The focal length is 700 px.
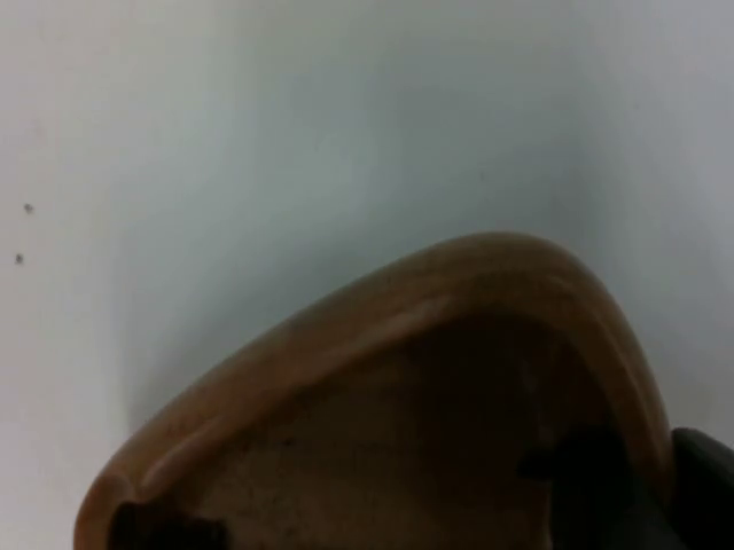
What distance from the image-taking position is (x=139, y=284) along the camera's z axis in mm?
157

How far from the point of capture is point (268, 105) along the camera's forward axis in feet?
0.522

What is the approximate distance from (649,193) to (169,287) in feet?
0.364

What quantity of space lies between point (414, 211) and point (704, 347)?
0.072 m

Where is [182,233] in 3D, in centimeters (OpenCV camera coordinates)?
(-4.1, -1.4, 15.6)

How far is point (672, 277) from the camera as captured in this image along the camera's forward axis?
0.160m

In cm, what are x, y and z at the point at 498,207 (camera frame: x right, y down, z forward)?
(3.0, -2.0, 16.0)

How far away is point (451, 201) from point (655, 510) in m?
0.086

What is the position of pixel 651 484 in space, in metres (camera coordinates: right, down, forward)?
(0.046, 0.031, 0.114)

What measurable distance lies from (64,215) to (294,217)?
0.165 feet

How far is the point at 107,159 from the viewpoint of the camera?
15.5cm

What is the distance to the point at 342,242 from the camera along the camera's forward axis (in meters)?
0.158

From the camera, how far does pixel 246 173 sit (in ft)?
0.516

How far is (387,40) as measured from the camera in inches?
6.35

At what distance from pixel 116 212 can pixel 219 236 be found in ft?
0.076

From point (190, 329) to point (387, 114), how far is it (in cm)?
6.6

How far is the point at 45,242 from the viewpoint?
156 mm

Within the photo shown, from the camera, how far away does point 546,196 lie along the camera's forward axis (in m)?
0.160
